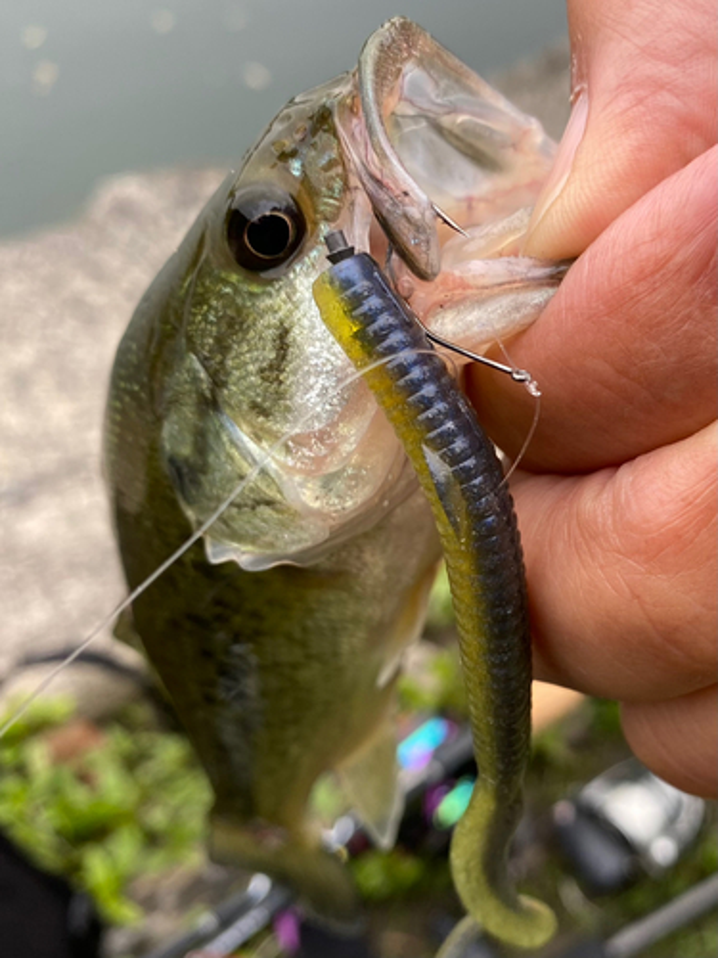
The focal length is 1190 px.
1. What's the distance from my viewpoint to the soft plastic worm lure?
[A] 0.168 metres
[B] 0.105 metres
[B] 0.105 metres
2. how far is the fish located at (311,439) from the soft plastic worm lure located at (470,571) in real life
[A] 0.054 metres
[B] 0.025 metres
[B] 0.025 metres
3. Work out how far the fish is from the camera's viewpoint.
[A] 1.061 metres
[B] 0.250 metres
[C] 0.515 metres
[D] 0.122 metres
[D] 0.122 metres
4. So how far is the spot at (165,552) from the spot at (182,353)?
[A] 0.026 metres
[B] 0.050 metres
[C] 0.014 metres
[A] 0.026 metres
